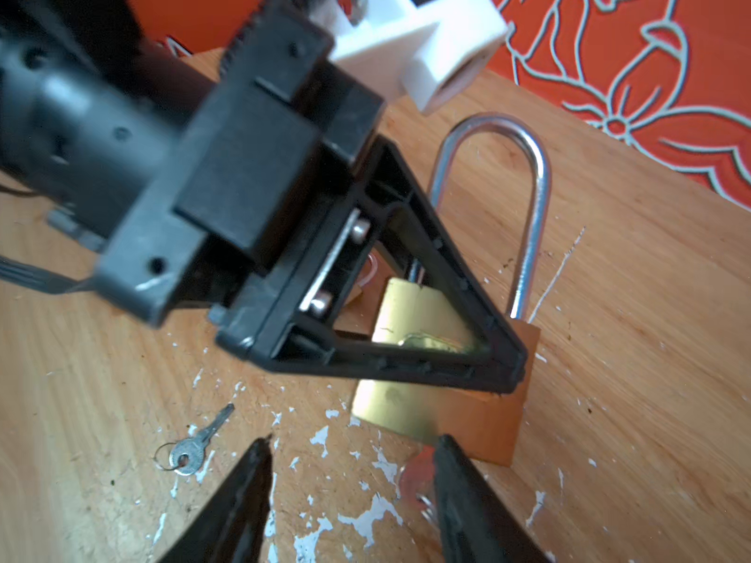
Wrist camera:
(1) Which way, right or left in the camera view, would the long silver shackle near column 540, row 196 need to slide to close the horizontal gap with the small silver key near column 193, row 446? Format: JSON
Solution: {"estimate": "left"}
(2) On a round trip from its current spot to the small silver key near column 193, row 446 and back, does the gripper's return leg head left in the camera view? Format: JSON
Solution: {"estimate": "no"}
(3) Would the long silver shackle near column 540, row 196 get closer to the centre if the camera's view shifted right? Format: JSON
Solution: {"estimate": "yes"}
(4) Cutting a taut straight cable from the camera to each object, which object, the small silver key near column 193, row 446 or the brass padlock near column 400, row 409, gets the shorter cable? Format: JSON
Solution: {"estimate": "the brass padlock"}
